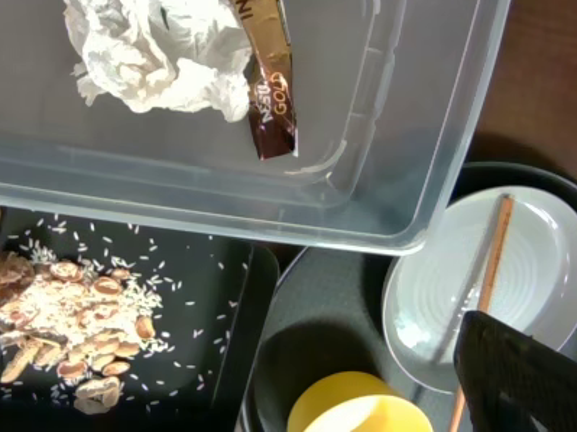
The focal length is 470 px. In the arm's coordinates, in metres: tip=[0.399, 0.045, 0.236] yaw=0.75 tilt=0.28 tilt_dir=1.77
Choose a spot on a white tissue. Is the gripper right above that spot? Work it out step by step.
White tissue: at (152, 12)
Going straight down, the gripper lands at: (180, 146)
Offset right in the picture ≈ -0.017 m
Offset up in the picture ≈ 0.086 m
Picture right, in the arm's axes = (cos(yaw), sin(yaw)) = (cos(0.75), sin(0.75)) = (0.732, 0.682)
Picture up, in the arm's axes = (-sin(yaw), cos(yaw)) = (-0.682, 0.732)
Move = offset right * picture right + offset up * picture up = -0.017 * (0.732, 0.682) + 0.086 * (-0.682, 0.732) = (-0.071, 0.051) m
Goal = tip + move = (0.399, 0.045) + (-0.071, 0.051) = (0.328, 0.096) m
Distance to move = sqrt((-0.071)^2 + 0.051^2) = 0.087 m
Lined up (within 0.02 m)? 0.087 >= 0.02, so no
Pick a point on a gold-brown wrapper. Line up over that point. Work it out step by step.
Gold-brown wrapper: at (256, 42)
Going straight down, the gripper lands at: (180, 146)
Offset right in the picture ≈ 0.046 m
Offset up in the picture ≈ 0.070 m
Picture right, in the arm's axes = (cos(yaw), sin(yaw)) = (cos(0.75), sin(0.75)) = (0.732, 0.682)
Picture up, in the arm's axes = (-sin(yaw), cos(yaw)) = (-0.682, 0.732)
Move = offset right * picture right + offset up * picture up = 0.046 * (0.732, 0.682) + 0.070 * (-0.682, 0.732) = (-0.014, 0.083) m
Goal = tip + move = (0.399, 0.045) + (-0.014, 0.083) = (0.385, 0.128) m
Distance to move = sqrt((-0.014)^2 + 0.083^2) = 0.084 m
Already lined up (within 0.02 m)? 0.084 >= 0.02, so no
